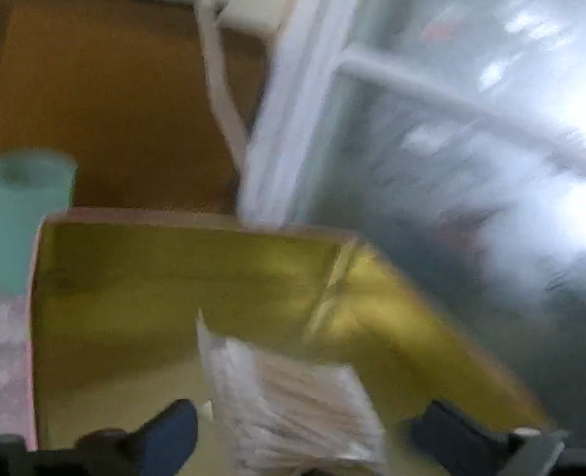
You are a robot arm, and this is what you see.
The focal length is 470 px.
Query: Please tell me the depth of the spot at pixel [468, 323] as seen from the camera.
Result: Approx. 46.4 cm.
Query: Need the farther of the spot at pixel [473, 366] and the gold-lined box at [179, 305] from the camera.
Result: The gold-lined box at [179, 305].
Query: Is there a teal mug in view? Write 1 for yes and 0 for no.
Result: 1
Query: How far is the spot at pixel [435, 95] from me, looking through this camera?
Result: Approx. 45.9 cm.
